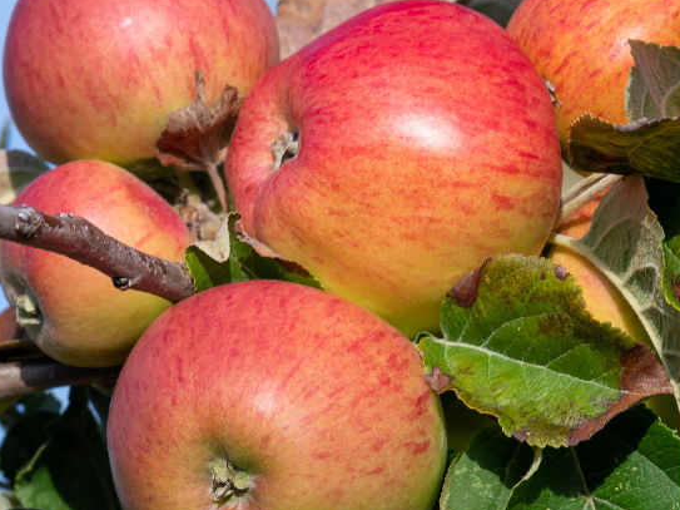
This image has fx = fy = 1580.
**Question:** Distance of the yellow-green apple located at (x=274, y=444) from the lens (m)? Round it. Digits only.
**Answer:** 0.31

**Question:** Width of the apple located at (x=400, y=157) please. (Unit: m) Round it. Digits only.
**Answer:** 0.07

